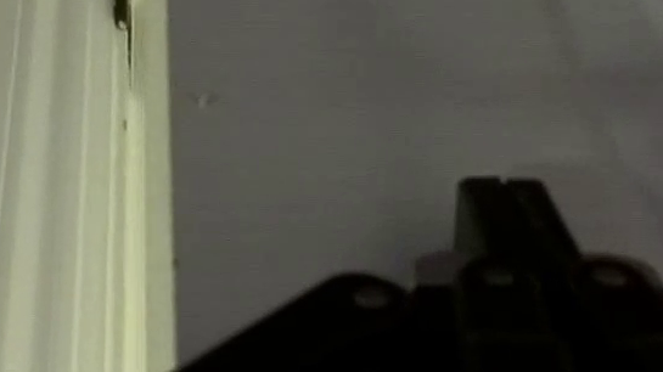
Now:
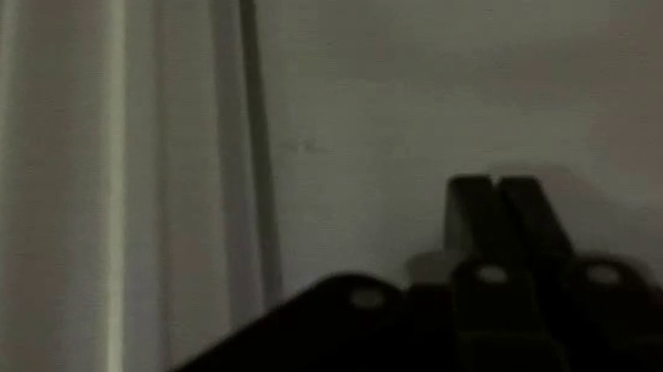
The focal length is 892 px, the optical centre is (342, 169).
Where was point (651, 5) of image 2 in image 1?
hidden
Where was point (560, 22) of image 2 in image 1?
hidden
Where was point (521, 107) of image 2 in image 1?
out of view
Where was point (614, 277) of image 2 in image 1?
on the gripper
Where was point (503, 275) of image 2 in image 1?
on the gripper
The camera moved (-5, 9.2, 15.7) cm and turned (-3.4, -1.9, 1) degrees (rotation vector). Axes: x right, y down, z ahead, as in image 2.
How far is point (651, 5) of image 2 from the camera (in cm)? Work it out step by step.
Same point in image 1: hidden, so can't triangulate
Estimated depth ≈ 21.2 cm
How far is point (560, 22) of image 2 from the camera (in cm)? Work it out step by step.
Same point in image 1: hidden, so can't triangulate
Estimated depth ≈ 20.8 cm
